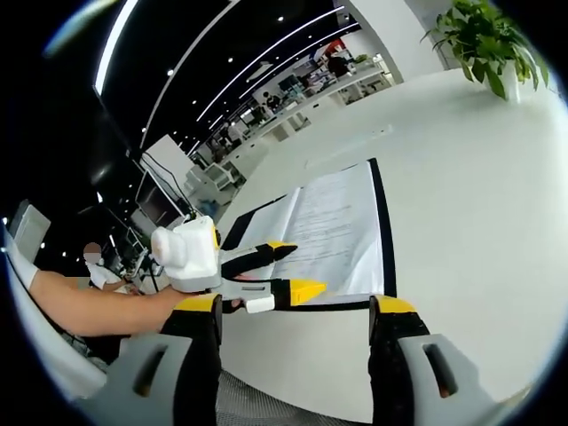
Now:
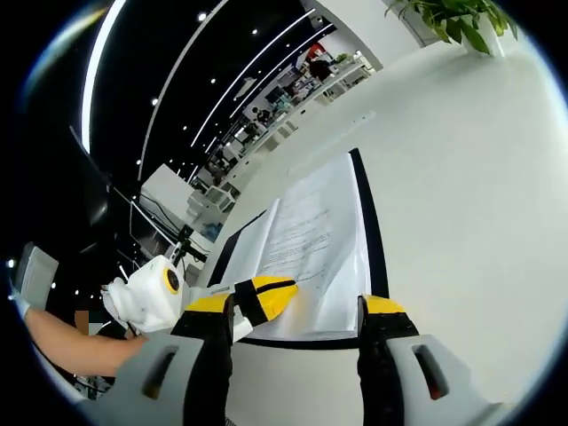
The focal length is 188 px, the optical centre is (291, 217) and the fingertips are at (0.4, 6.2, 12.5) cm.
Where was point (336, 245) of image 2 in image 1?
[358, 234]
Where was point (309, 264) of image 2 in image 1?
[332, 245]
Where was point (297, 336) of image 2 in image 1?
[322, 301]
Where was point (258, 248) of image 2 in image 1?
[280, 228]
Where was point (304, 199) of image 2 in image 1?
[327, 193]
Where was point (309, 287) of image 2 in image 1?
[334, 263]
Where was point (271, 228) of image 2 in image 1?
[293, 213]
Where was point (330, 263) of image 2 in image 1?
[352, 247]
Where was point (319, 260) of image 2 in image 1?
[342, 243]
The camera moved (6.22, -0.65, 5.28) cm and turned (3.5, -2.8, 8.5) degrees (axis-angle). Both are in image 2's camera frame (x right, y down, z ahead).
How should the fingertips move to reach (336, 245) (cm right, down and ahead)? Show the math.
Match in image 1: (358, 234)
Lens distortion: too large to triangulate
Depth ≈ 19.9 cm
Right of the camera ≈ 4.9 cm
Down from the camera ≈ 3.1 cm
From the fingertips = (right, down, depth) - fingertips = (4.9, 3.1, 19.9) - (0.4, 6.2, 12.5) = (4.5, -3.1, 7.4) cm
If I closed now, would that point be between the fingertips? no
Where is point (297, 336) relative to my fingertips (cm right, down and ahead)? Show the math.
Match in image 1: (322, 301)
Lens distortion: too large to triangulate
Depth ≈ 15.7 cm
Right of the camera ≈ 0.6 cm
Down from the camera ≈ 11.7 cm
From the fingertips = (right, down, depth) - fingertips = (0.6, 11.7, 15.7) - (0.4, 6.2, 12.5) = (0.2, 5.5, 3.2) cm
If I closed now, would that point be between the fingertips? no
